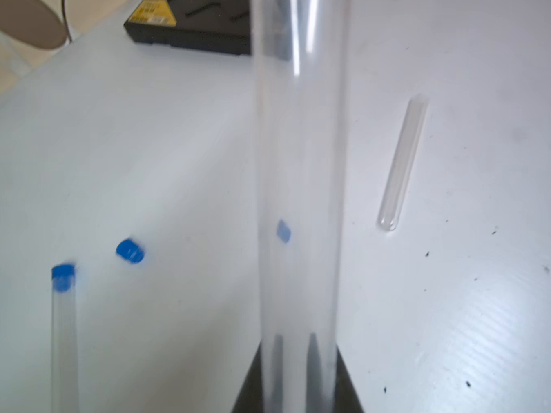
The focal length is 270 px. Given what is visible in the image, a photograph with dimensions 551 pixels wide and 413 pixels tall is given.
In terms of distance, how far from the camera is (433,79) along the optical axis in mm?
292

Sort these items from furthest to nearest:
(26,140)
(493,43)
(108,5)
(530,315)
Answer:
1. (108,5)
2. (26,140)
3. (493,43)
4. (530,315)

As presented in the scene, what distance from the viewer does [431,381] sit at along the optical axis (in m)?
0.190

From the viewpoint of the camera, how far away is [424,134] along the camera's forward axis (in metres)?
0.266

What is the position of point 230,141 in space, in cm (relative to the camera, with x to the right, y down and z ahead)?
(-4.8, -6.8, 30.8)

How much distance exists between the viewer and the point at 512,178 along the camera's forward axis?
0.233 m

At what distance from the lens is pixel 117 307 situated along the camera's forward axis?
25.5cm

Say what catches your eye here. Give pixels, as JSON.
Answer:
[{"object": "held test tube", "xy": [300, 161]}]

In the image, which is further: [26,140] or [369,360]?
[26,140]

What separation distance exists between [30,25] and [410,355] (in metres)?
0.623

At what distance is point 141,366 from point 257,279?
10.8 centimetres

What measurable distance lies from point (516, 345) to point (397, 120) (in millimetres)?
208

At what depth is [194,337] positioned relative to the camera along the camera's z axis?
233mm

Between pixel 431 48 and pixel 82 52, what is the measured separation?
492 millimetres

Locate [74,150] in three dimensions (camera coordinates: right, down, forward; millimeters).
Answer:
(-237, -63, 344)

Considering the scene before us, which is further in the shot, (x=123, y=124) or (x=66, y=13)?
(x=66, y=13)

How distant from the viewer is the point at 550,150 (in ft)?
0.774

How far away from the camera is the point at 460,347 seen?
19.4 cm
